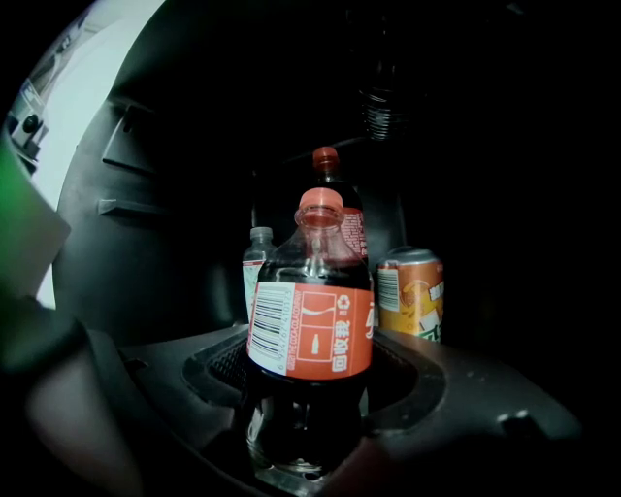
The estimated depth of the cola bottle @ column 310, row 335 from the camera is 5.6 centimeters.
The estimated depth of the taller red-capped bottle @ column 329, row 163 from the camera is 15.4 centimeters.
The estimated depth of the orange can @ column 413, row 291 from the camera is 10.3 centimeters.
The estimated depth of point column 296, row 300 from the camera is 6.1 centimeters.
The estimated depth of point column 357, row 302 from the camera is 6.5 centimeters.
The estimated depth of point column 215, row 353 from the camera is 5.0 centimeters.
